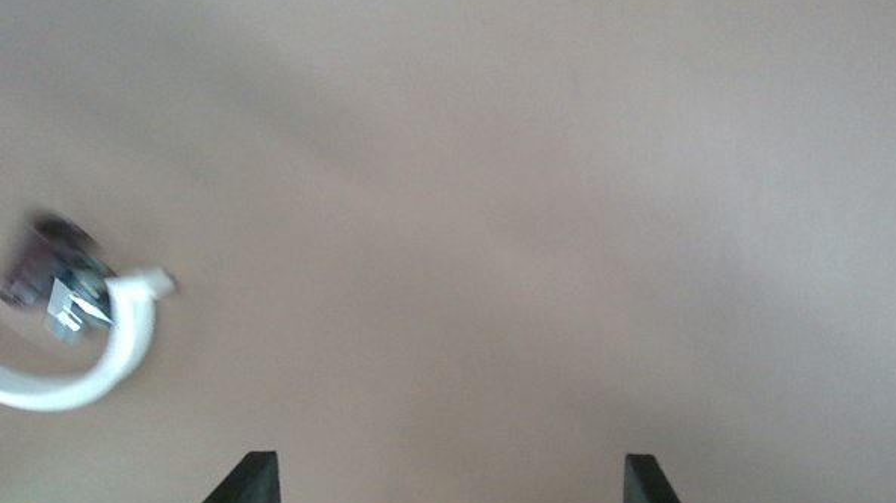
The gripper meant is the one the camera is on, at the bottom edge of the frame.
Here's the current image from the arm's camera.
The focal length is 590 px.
Prompt: How far left or right should I steer the arm to line up with the white curved clip in mm? Roughly is fine. Use a full sentence.
Response: The off-center distance of the white curved clip from the gripper centerline is 230 millimeters left.

Prompt: How far into the scene is the white curved clip, counting from the camera in mm? Roughly is fine. Use a full sentence.
Response: The z-distance from the camera to the white curved clip is 392 millimeters.

Prompt: Teleop check: in the wrist view, should I jog up or down to line up with the white curved clip, and how far in mm? Roughly is fine. Use a full sentence.
Response: The up/down move of the end effector in its own frame that lines it up with the white curved clip is 24 millimeters up.

